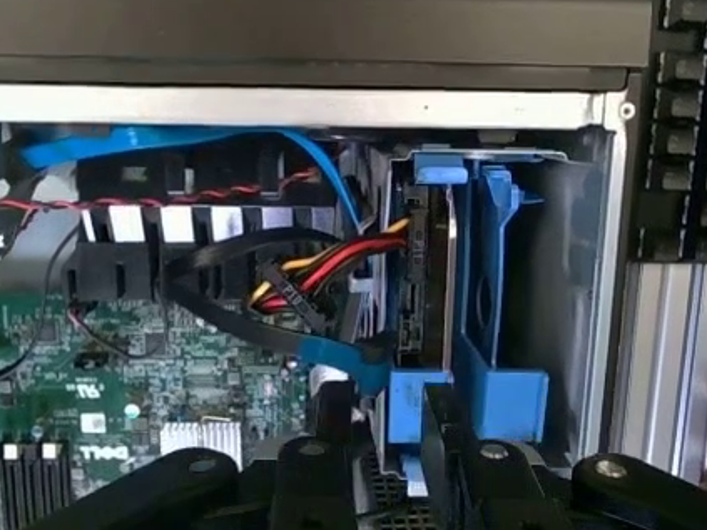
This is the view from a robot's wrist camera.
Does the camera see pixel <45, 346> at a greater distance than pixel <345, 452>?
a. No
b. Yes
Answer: b. Yes
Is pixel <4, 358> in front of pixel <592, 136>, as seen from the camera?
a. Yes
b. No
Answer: b. No
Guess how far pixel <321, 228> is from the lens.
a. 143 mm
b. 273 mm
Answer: b. 273 mm
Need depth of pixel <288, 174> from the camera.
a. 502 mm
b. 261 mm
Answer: b. 261 mm
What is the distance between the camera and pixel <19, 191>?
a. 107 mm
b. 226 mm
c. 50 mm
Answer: b. 226 mm
